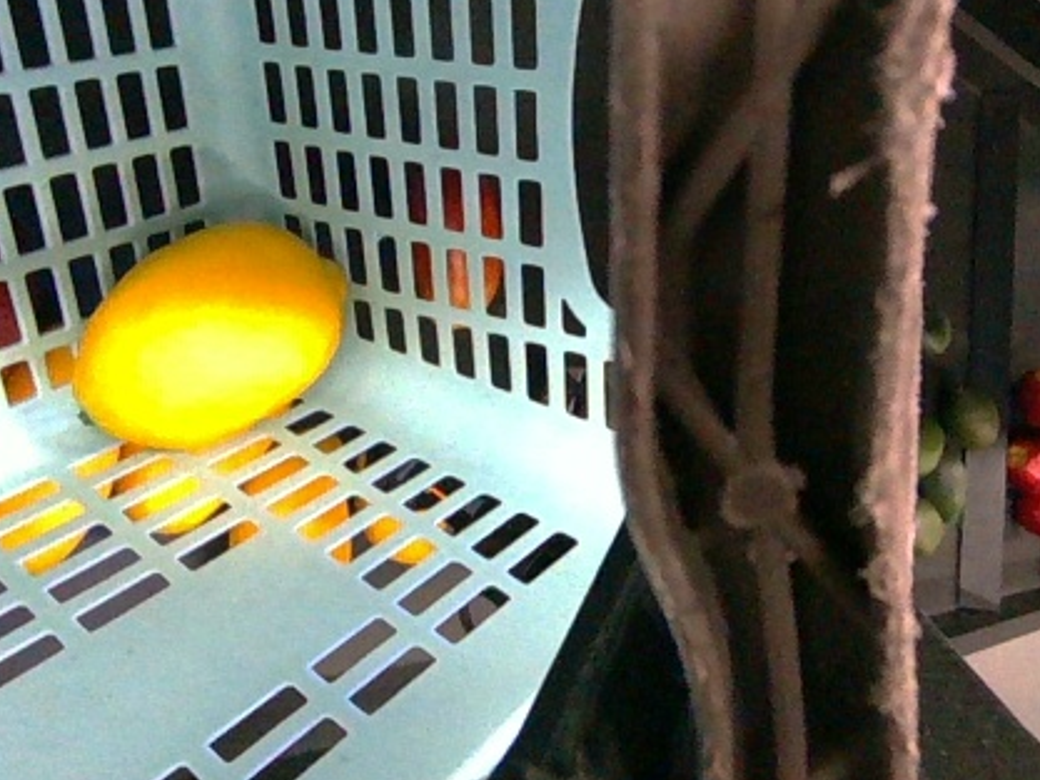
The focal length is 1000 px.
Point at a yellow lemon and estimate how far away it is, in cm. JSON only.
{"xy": [208, 337], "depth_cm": 29.1}
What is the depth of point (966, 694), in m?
0.066
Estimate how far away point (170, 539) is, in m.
0.282
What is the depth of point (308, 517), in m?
0.289
